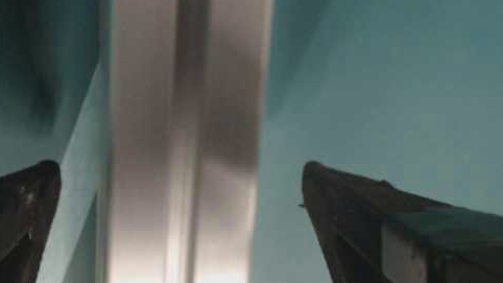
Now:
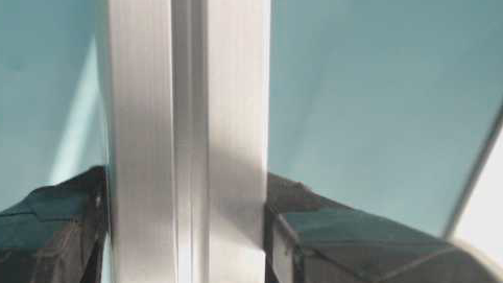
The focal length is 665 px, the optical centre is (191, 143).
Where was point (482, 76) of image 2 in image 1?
out of view
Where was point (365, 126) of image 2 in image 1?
out of view
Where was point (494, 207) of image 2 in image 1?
out of view
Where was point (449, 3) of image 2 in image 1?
out of view
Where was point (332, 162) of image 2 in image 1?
out of view
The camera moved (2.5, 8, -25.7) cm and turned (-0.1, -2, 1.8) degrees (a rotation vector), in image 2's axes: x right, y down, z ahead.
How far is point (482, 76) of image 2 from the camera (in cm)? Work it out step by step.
Match in image 1: out of view, so can't triangulate
Depth by eye ≈ 47.2 cm
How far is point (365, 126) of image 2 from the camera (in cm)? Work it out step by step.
Match in image 1: out of view, so can't triangulate
Depth by eye ≈ 47.4 cm
